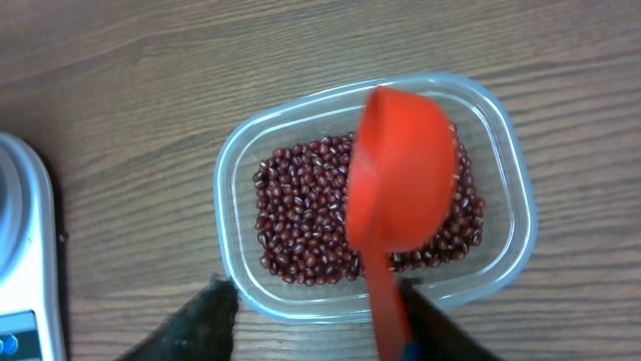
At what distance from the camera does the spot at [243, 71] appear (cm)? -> 26.9 centimeters.
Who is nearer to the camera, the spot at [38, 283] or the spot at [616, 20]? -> The spot at [616, 20].
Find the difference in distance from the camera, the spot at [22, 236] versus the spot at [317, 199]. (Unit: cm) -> 5.8 centimeters.
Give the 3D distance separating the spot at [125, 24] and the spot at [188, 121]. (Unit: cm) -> 12.1 centimeters.
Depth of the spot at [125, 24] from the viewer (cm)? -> 29.9 centimeters.
